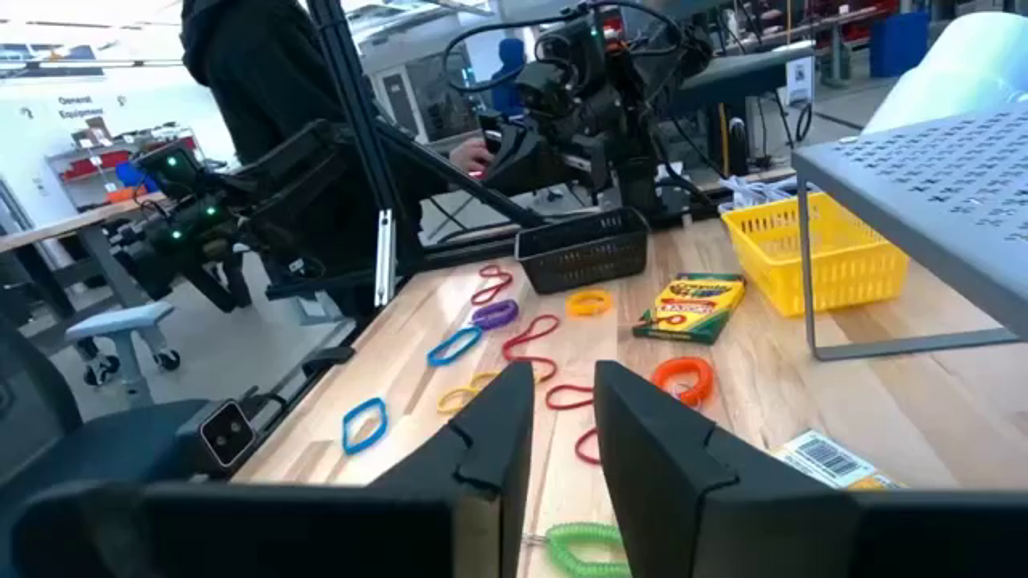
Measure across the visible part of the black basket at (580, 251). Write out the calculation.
Actual size ≈ 14.1 cm
Opposite edges: (523, 265), (646, 236)
Size in the image = √((646 − 523)² + (265 − 236)²) = 126 px
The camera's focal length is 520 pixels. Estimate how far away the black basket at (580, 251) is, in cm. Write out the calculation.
Distance = focal length × actual size ÷ size in the image = 520 × 14.1 ÷ 126 = 58.2 cm
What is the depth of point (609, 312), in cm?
53.4
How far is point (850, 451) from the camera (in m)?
0.297
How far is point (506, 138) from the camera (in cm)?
59.2
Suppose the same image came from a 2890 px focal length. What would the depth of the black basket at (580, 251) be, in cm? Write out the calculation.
Distance = focal length × actual size ÷ size in the image = 2890 × 14.1 ÷ 126 = 323.4 cm
